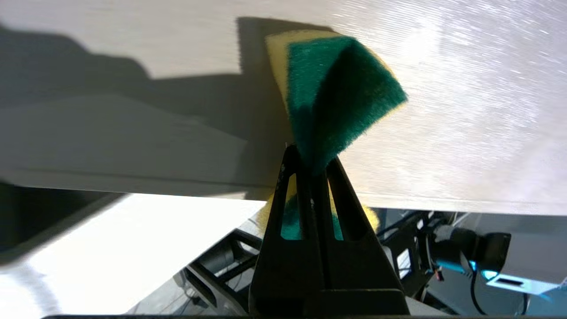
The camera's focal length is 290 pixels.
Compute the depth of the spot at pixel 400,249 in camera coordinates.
0.511 metres
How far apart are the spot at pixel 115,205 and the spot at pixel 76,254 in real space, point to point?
0.041 metres
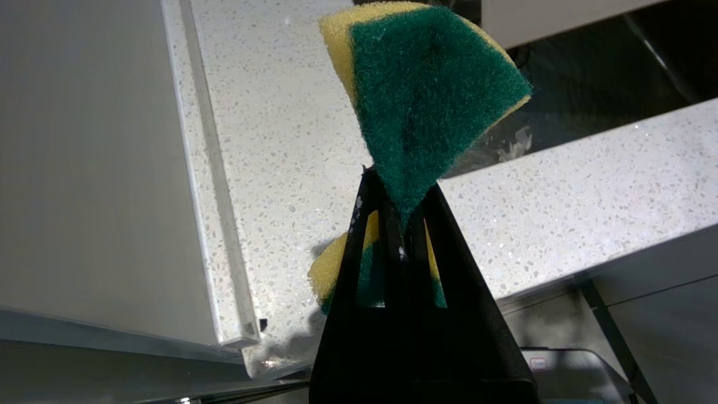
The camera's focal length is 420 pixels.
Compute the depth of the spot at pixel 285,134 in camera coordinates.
0.358 metres
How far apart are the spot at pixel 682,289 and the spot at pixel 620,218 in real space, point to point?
0.606 metres
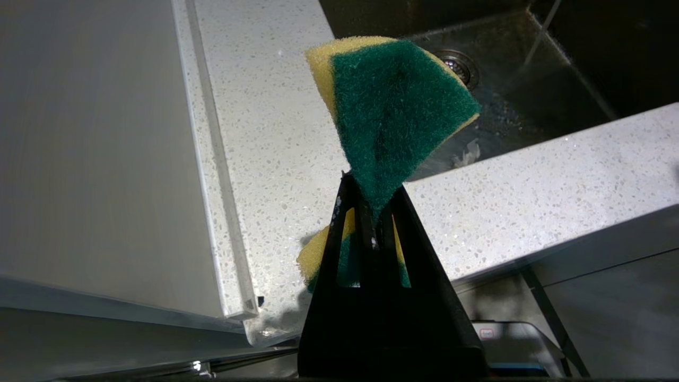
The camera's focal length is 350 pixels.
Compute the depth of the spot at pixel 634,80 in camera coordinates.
0.584 metres
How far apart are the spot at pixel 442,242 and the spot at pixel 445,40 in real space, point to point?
0.564 metres
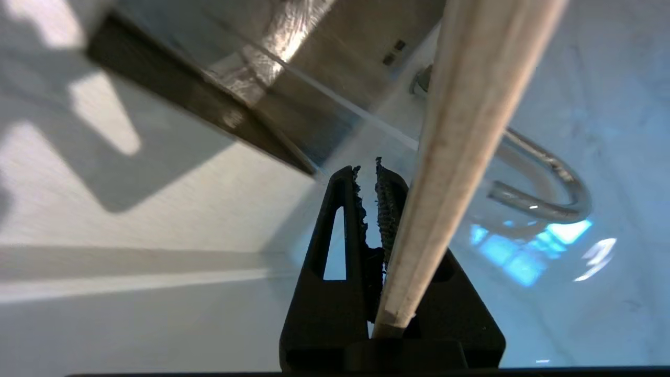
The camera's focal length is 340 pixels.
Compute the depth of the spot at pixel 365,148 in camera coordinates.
0.622 metres
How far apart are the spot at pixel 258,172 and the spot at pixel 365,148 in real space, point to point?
0.246 metres
